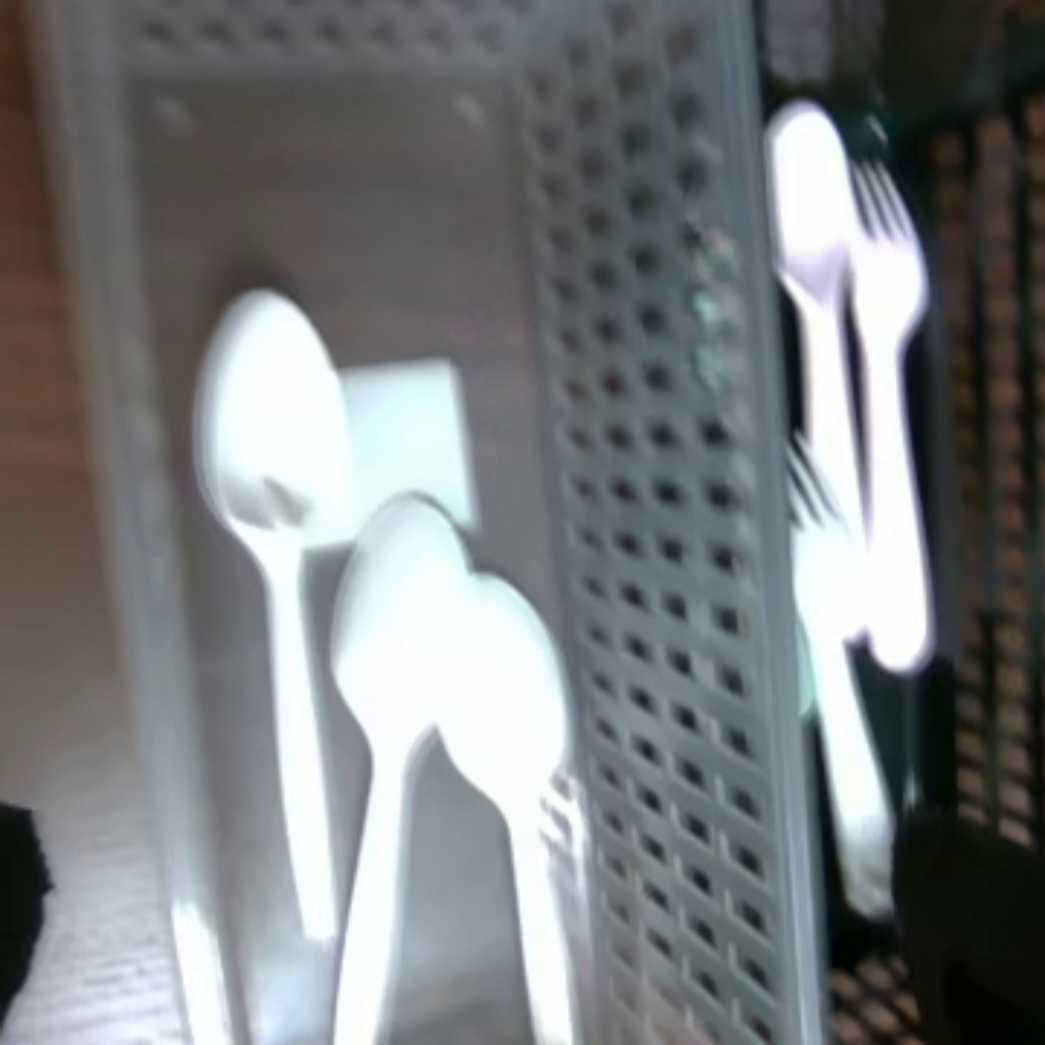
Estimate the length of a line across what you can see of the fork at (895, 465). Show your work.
Actual size: about 15.7 cm
Edges: (886, 172), (902, 671)
Size in the image = sqrt((902 - 886)^2 + (671 - 172)^2) = 499 px
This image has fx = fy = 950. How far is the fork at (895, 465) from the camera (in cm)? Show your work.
Depth = focal length * actual size / size in the image = 950 * 15.7 / 499 = 29.9 cm
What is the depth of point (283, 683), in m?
0.251
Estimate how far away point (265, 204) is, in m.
0.241
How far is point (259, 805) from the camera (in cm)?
25.2
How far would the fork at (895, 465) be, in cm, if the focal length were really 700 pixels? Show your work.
Depth = focal length * actual size / size in the image = 700 * 15.7 / 499 = 22.0 cm
